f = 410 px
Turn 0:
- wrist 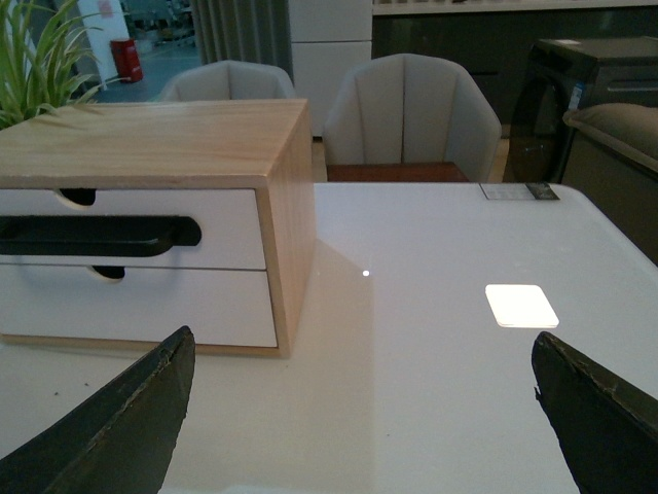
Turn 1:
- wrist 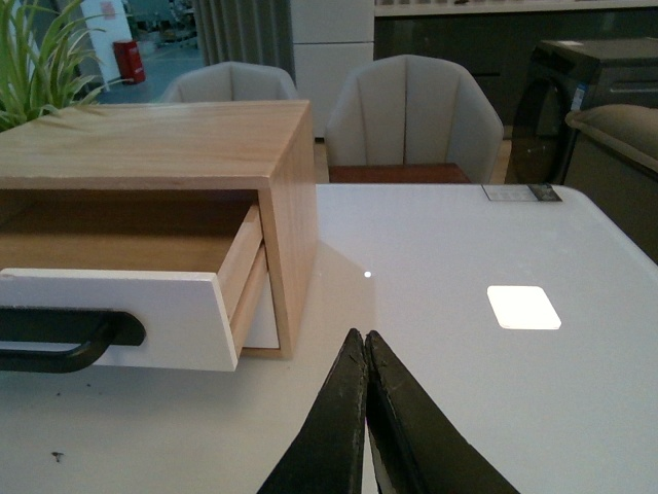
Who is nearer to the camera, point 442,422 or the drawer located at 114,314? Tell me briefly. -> It's point 442,422.
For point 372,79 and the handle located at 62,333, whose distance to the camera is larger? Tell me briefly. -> My answer is point 372,79.
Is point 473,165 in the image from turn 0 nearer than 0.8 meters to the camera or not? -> no
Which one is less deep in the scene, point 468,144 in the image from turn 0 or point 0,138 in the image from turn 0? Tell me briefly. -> Point 0,138 in the image from turn 0, it seems.
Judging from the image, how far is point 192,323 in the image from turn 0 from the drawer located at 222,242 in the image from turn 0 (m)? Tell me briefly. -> Straight line: 0.112 meters.
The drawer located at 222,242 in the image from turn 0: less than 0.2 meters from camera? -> no
